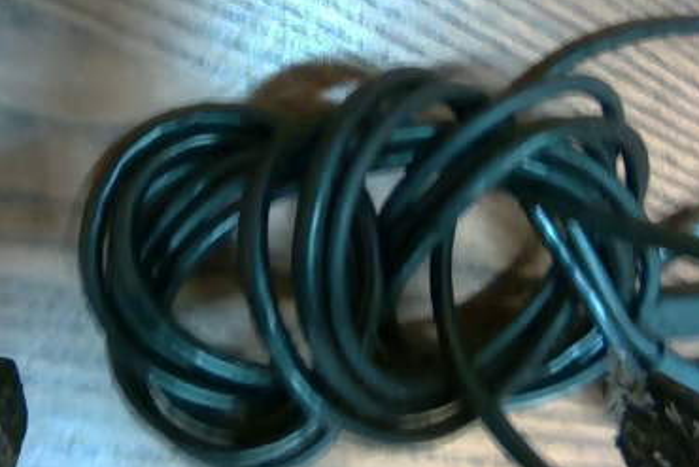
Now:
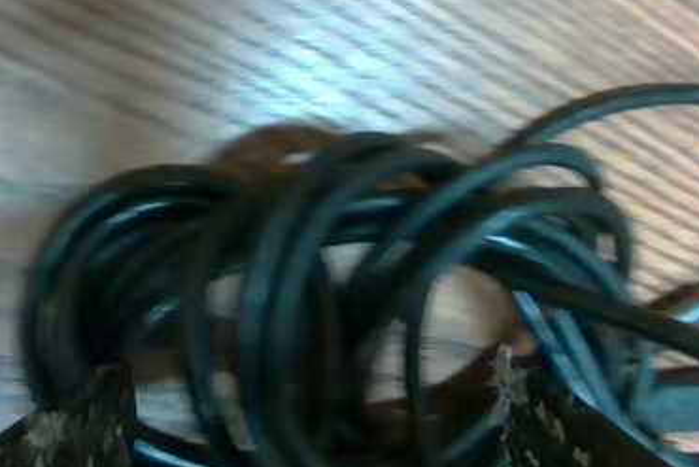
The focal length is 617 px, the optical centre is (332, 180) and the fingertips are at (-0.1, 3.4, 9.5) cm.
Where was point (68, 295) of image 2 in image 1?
[126, 228]
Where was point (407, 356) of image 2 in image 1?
[434, 278]
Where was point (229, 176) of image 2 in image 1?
[269, 112]
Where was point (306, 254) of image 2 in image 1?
[357, 181]
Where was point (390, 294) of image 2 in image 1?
[430, 217]
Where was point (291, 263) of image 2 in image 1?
[346, 189]
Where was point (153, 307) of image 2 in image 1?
[206, 235]
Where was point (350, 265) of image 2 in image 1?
[387, 193]
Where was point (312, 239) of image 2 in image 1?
[362, 167]
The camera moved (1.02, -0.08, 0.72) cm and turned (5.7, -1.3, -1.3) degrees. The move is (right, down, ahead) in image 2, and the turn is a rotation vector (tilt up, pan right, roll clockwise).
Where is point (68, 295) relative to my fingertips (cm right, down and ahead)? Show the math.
Same point in image 1: (126, 228)
Lens distortion: small
With the camera's turn undone = (126, 228) rotated by (-5.7, 1.3, 1.3) degrees = (137, 285)
Disparity in x = 137 - 68 = 69 px
Pixels from centre = 137 - 332 = -195 px
Depth = (focal length · move right - pixels from centre · move ahead) / disparity = (617 · 1.02 - (-195) · 0.72) / 69 = (629.34 - (-140.4)) / 69 = 769.74 / 69 = 11.2 cm
Right of the camera = (x - centre x) · depth / focal length = (68 - 332) · 11.2 / 617 = -4.8 cm
Down from the camera = (y - centre y) · depth / focal length = (295 - 180) · 11.2 / 617 = 2.1 cm
From the fingertips = (right, down, depth) - fingertips = (-4.8, 2.1, 11.2) - (-0.1, 3.4, 9.5) = (-4.7, -1.3, 1.7) cm
Between the fingers? no
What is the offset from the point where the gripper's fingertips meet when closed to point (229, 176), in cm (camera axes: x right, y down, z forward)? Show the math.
Same point in image 1: (269, 112)
Lens distortion: small
With the camera's turn undone = (269, 112) rotated by (-5.7, 1.3, 1.3) degrees = (284, 172)
Disparity in x = 284 - 229 = 55 px
Pixels from centre = 284 - 332 = -48 px
Depth = (focal length · move right - pixels from centre · move ahead) / disparity = (617 · 1.02 - (-48) · 0.72) / 55 = (629.34 - (-34.56)) / 55 = 663.9 / 55 = 12.1 cm
Right of the camera = (x - centre x) · depth / focal length = (229 - 332) · 12.1 / 617 = -2.0 cm
Down from the camera = (y - centre y) · depth / focal length = (176 - 180) · 12.1 / 617 = -0.1 cm
From the fingertips = (right, down, depth) - fingertips = (-2.0, -0.1, 12.1) - (-0.1, 3.4, 9.5) = (-1.9, -3.5, 2.6) cm
Between the fingers? no
